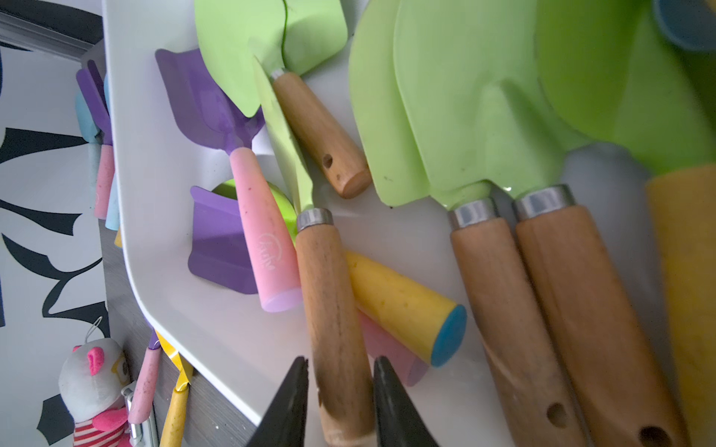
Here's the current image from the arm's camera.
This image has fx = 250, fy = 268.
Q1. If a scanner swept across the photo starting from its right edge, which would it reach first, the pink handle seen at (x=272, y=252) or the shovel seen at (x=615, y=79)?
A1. the shovel

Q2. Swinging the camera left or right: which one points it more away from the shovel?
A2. left

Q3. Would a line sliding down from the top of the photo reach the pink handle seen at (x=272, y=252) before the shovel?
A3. no

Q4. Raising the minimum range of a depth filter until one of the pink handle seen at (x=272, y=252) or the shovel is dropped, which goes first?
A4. the shovel

